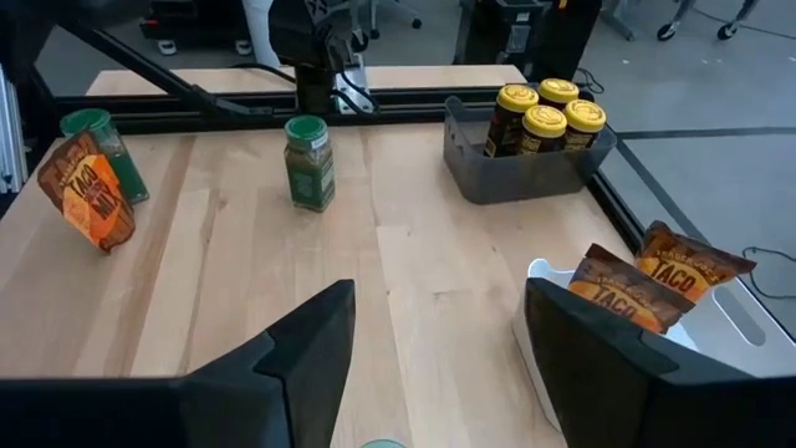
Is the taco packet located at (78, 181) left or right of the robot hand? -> left
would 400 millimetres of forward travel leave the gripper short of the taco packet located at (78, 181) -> No.
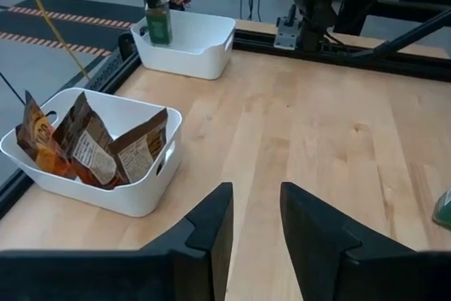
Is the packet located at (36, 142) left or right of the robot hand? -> left
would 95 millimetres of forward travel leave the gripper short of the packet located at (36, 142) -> Yes.
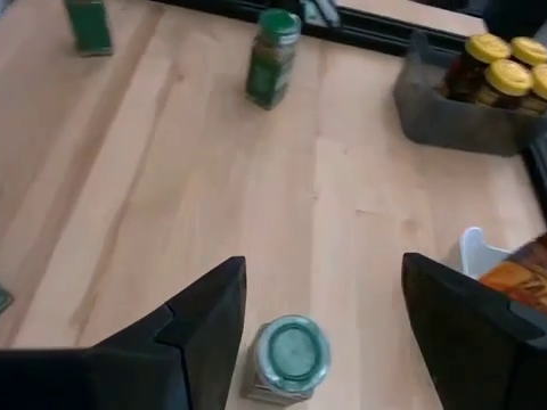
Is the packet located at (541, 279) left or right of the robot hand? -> right
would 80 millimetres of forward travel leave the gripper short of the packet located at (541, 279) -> Yes.
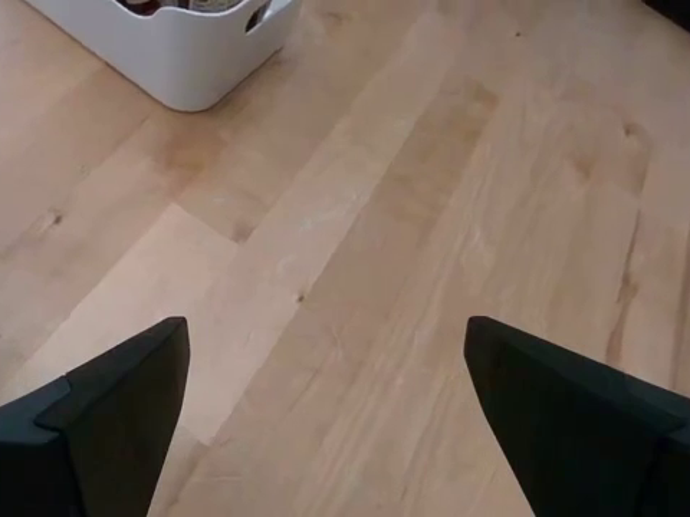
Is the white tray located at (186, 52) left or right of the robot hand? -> left
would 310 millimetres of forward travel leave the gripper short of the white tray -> No.
